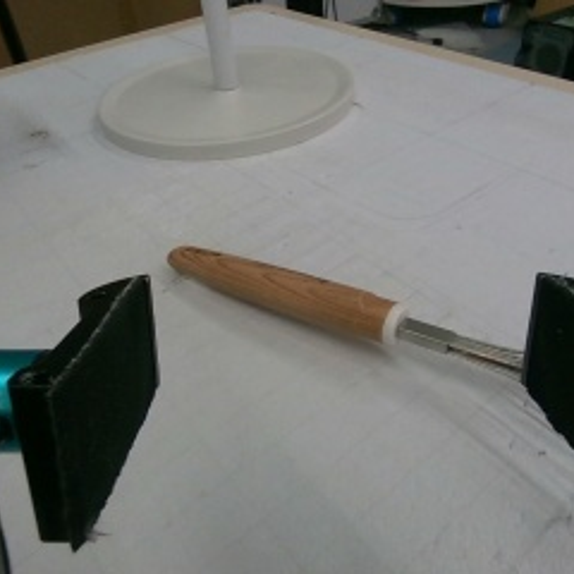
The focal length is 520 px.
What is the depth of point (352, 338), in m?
0.223
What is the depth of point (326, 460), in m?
0.180
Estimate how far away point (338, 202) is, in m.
0.305
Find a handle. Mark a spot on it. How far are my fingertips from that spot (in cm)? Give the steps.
Where the fingertips would meet: pixel (327, 326), depth ≈ 11.2 cm
Handle: pixel (338, 307), depth ≈ 20.9 cm
Forward = object depth - fingertip depth = 20.9 - 11.2 = 9.7 cm
Right of the fingertips ≈ 1.2 cm
Down from the fingertips ≈ -0.1 cm
Straight-line distance = sqrt(forward^2 + right^2 + down^2) = sqrt(9.7^2 + 1.2^2 + (-0.1)^2) = 9.8 cm
